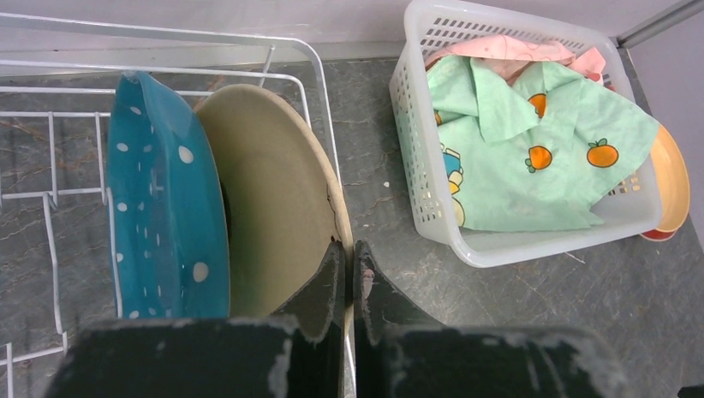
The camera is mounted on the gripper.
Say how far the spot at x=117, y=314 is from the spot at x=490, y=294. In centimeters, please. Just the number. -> 38.6
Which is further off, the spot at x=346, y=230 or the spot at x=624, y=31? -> spot at x=624, y=31
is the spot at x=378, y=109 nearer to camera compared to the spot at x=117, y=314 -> no
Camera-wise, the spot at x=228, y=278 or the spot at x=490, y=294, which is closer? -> spot at x=228, y=278
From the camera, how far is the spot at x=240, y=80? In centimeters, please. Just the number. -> 37.3
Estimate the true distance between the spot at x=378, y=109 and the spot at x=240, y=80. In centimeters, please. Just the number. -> 15.7
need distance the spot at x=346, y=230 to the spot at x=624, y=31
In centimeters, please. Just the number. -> 87.4
